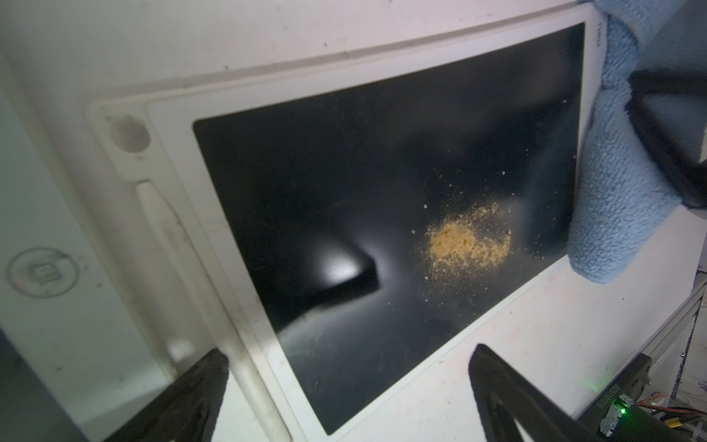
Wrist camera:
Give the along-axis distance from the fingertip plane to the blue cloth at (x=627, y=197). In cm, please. Roughly 7.5 centimetres.
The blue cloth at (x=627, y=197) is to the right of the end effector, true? Yes
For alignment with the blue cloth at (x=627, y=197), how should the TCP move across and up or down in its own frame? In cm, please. 16.7 centimetres right, 3.1 centimetres up.
